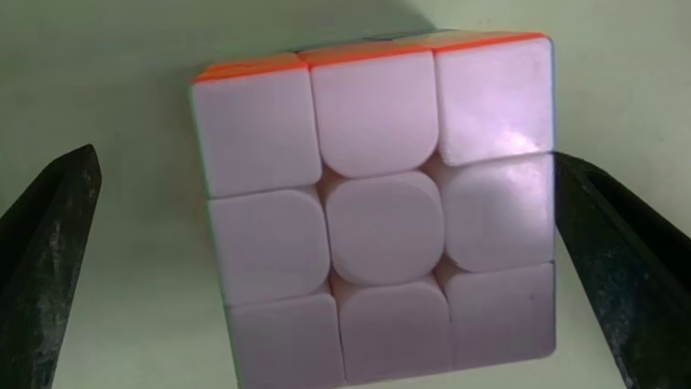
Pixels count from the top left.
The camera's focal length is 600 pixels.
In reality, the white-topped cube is 19 millimeters wide.
